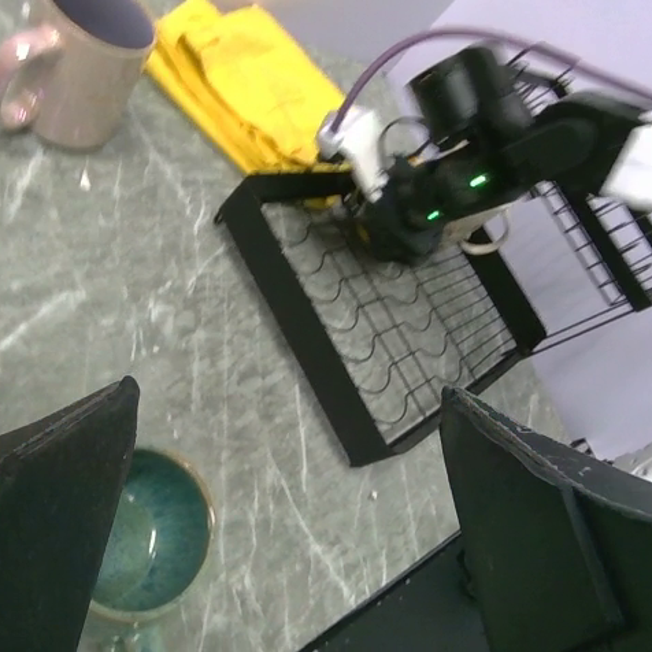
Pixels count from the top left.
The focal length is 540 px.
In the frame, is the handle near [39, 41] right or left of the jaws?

Left

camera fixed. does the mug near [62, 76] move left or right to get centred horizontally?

Right

